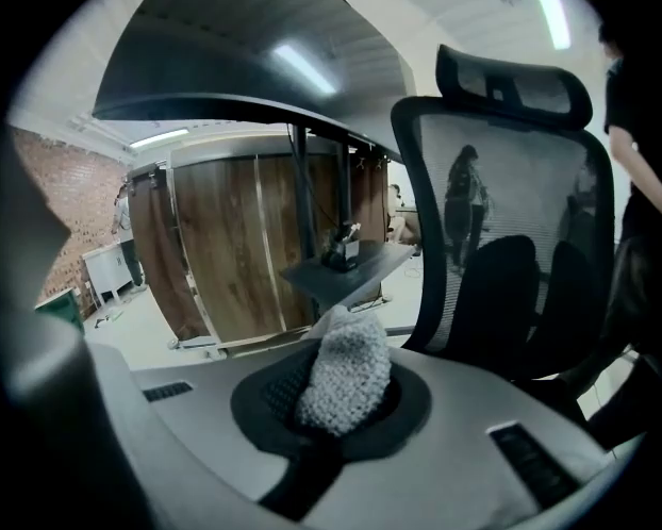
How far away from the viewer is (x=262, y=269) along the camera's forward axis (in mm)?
674

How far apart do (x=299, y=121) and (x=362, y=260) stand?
427 millimetres

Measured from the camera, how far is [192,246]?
54.3cm

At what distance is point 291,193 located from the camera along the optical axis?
631 millimetres

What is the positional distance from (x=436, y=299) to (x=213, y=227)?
2.465ft

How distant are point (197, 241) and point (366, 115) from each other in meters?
0.790

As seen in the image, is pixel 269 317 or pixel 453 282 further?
pixel 269 317

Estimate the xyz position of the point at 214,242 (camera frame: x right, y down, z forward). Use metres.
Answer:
(-0.479, -0.091, 0.575)

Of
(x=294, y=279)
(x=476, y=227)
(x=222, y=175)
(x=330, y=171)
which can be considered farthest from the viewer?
(x=330, y=171)

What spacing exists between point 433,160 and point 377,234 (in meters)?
0.628

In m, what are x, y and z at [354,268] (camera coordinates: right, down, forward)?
(0.069, 0.011, 0.460)

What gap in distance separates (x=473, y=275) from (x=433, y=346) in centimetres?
13.9

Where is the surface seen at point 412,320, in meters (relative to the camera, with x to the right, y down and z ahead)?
(0.515, 0.358, 0.924)

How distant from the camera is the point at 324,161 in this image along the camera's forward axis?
61.8 cm

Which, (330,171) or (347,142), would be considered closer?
(347,142)

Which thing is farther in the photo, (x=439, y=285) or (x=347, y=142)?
(x=347, y=142)

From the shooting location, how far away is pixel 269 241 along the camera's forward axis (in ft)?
2.144

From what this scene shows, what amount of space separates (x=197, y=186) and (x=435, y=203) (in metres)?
0.773

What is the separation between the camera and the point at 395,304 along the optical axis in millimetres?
1105

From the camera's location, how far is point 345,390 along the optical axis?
0.067m

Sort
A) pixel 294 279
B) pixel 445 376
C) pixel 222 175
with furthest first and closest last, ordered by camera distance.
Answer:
pixel 222 175, pixel 294 279, pixel 445 376

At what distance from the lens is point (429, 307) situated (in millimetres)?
215

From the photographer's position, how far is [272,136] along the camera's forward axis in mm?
519
